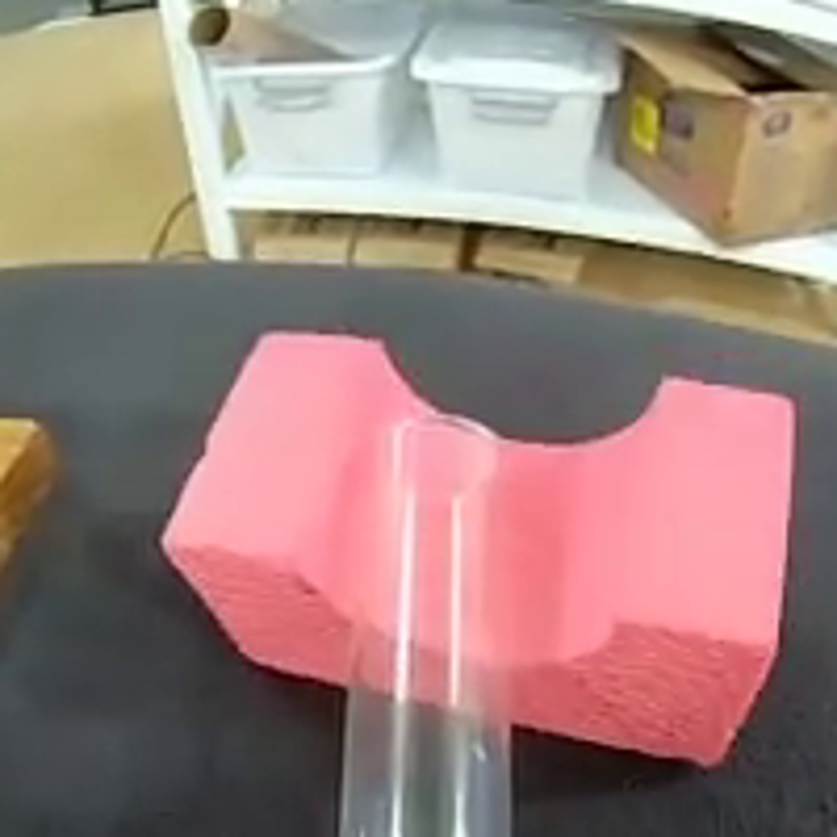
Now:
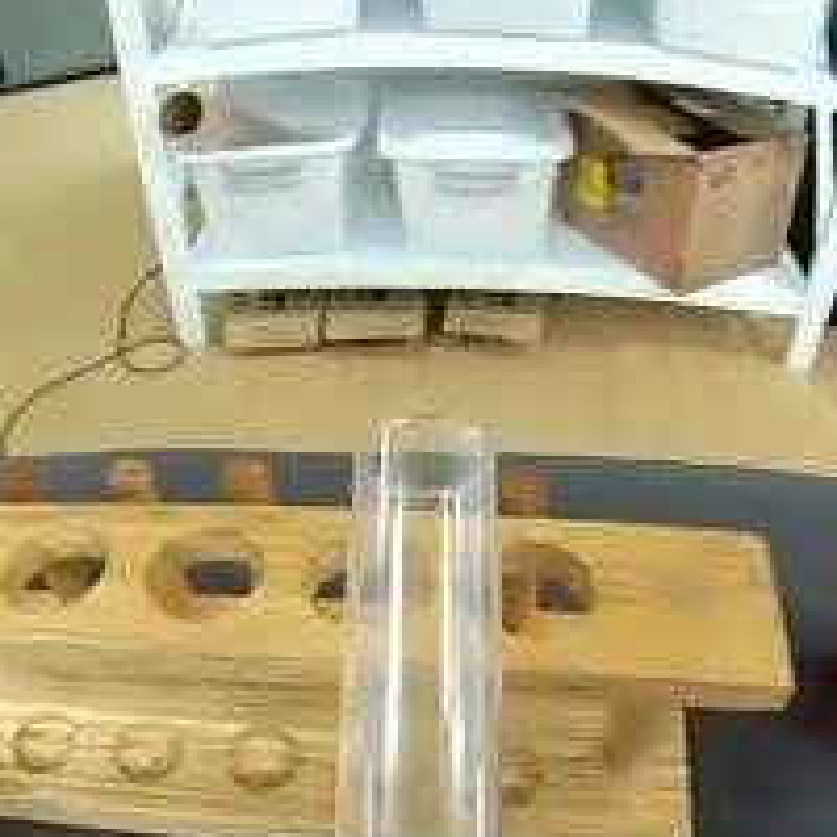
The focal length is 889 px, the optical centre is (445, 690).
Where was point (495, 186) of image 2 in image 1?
[535, 117]
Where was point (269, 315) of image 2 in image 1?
[301, 237]
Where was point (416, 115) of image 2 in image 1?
[460, 41]
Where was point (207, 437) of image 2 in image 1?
hidden
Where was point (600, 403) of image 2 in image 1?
hidden
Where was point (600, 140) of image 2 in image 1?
[651, 78]
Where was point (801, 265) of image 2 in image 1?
out of view
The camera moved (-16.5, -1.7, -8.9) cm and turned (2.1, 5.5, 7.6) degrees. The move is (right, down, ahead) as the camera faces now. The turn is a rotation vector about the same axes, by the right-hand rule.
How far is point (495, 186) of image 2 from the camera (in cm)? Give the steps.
Same point in image 1: (535, 117)
Lens distortion: too large to triangulate
Depth ≈ 122.5 cm
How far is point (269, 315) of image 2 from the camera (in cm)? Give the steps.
Same point in image 1: (301, 237)
Lens distortion: too large to triangulate
Depth ≈ 147.4 cm
